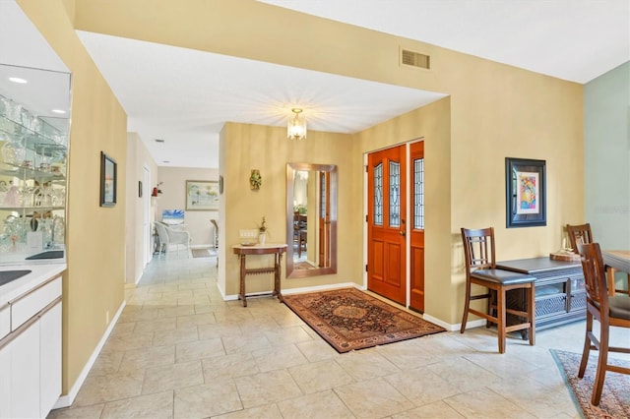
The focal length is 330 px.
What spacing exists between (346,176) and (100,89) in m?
3.48

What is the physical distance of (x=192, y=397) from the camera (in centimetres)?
224

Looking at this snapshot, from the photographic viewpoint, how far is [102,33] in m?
2.29

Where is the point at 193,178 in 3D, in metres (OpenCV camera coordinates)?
(-3.82, -0.97, 10.23)

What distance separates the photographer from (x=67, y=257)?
2156 millimetres

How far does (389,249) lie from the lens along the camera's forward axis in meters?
4.64

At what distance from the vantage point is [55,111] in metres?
2.18

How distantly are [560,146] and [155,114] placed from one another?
17.1 ft

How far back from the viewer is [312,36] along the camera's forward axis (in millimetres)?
2883

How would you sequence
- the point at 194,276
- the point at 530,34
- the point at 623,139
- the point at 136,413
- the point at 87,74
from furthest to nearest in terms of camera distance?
the point at 194,276 > the point at 623,139 > the point at 530,34 > the point at 87,74 > the point at 136,413

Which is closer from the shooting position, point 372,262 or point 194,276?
point 372,262

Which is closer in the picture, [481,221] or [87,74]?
[87,74]

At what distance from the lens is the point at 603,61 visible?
3.91m

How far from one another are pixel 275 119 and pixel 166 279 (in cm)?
350

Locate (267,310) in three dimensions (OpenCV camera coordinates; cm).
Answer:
(-60, 127, 411)

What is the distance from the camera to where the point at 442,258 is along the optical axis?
3.59 metres

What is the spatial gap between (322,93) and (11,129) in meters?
2.53

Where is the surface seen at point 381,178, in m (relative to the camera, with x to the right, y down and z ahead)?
(0.98, -0.46, 4.81)

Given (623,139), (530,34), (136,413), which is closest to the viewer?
(136,413)

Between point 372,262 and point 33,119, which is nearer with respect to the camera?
point 33,119

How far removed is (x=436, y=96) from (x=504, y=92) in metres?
0.95

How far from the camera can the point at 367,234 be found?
512 centimetres

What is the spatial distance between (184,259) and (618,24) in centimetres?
834
